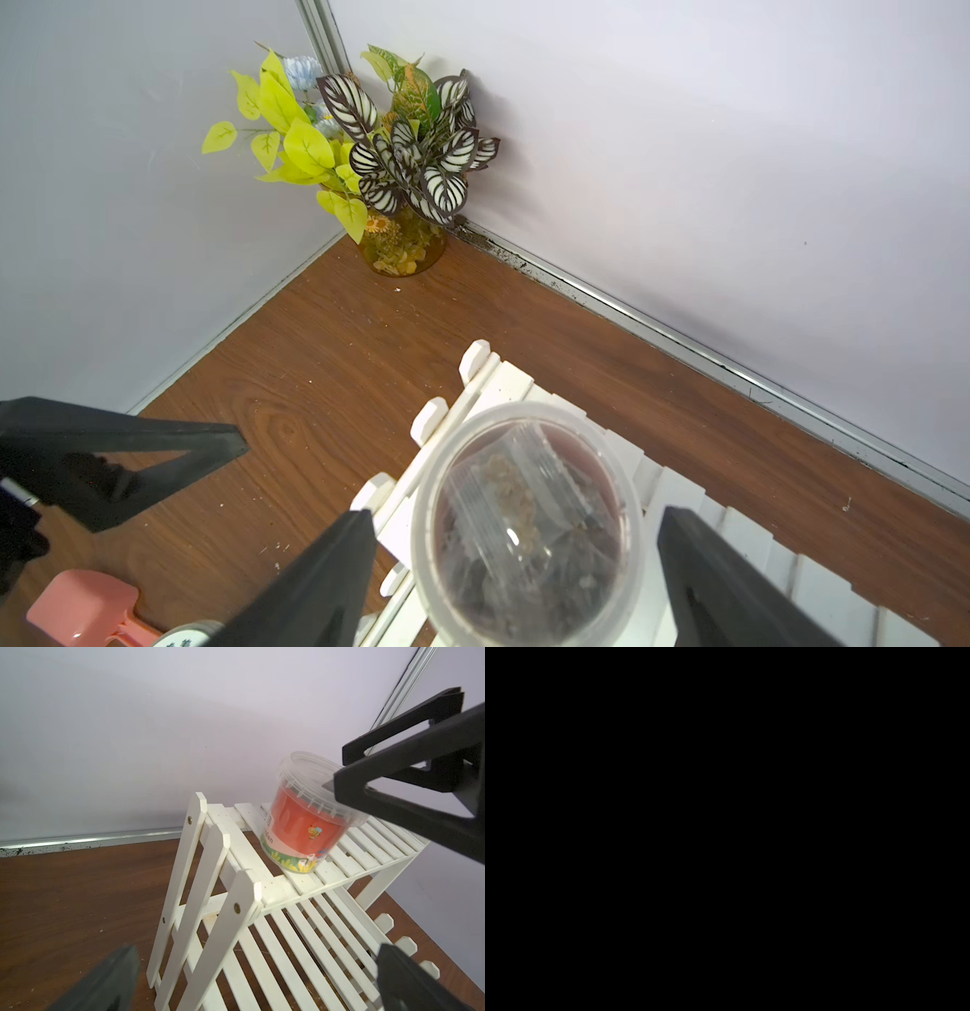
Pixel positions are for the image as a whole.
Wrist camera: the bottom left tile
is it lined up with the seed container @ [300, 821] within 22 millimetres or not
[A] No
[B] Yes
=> [A] No
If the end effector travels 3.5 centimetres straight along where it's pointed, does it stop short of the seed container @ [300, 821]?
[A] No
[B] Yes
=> [B] Yes
